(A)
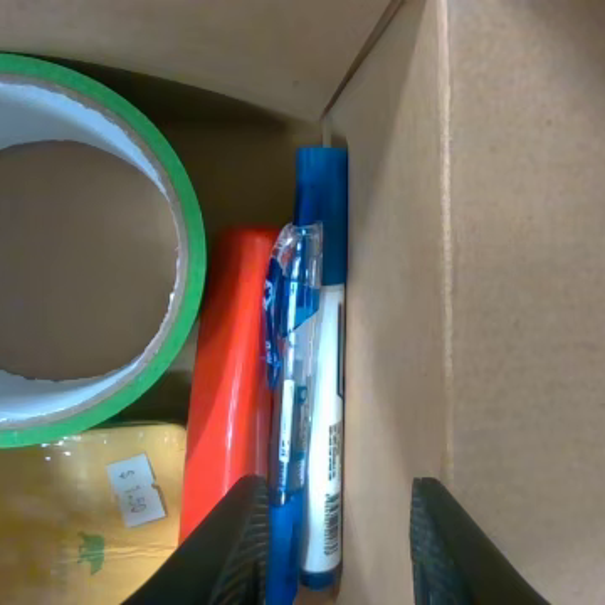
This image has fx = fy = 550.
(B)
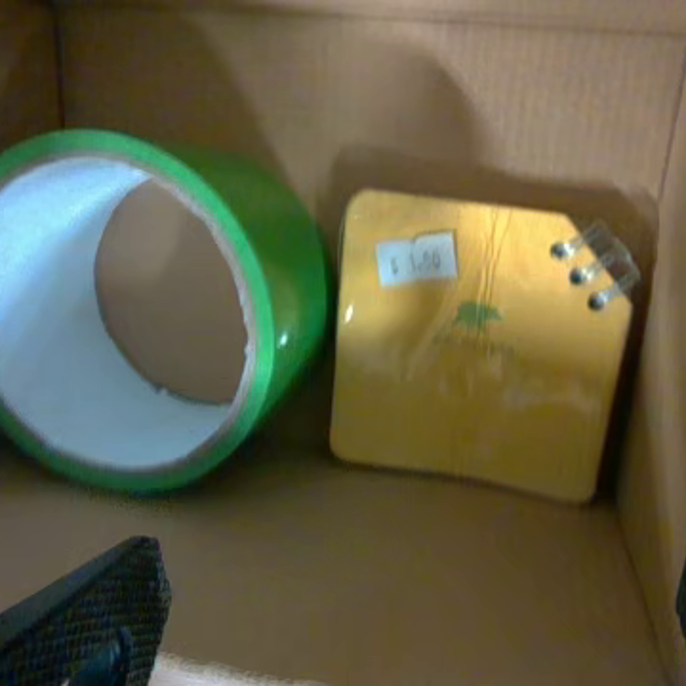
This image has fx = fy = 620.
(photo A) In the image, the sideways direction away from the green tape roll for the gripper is right.
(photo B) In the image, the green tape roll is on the left.
